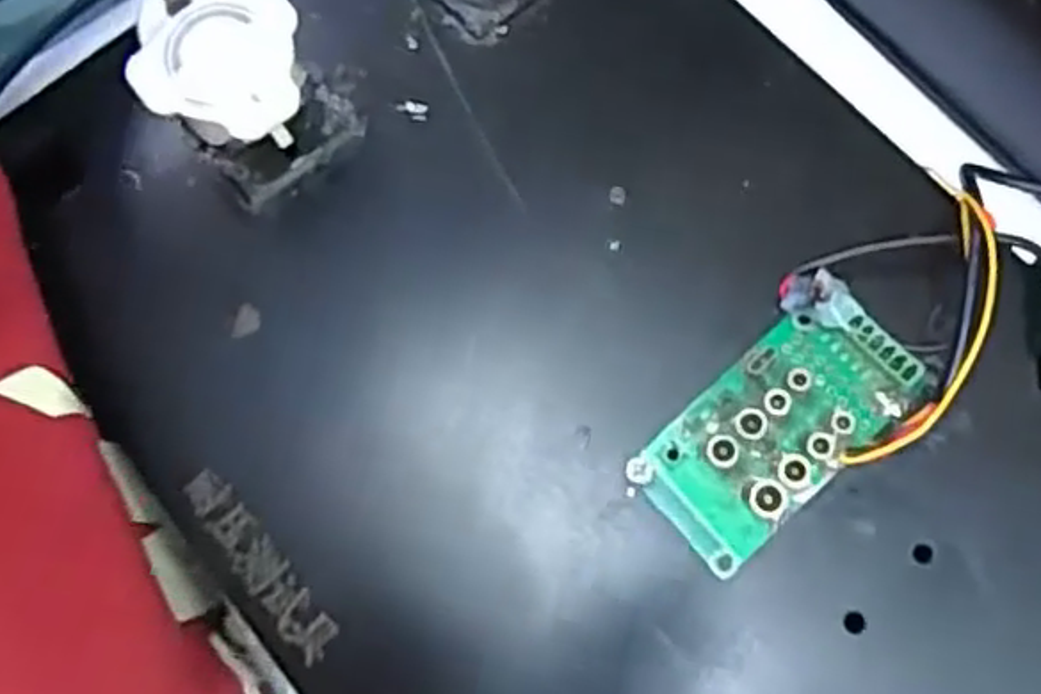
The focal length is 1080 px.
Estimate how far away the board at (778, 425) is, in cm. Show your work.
Opposite edges: (664, 517), (876, 322)
Physical size ≈ 7.8 cm
Apparent size = √((876 - 664)² + (517 - 322)²) = 288 px
Distance = focal length · physical size / apparent size = 1080 · 7.8 / 288 = 29.2 cm
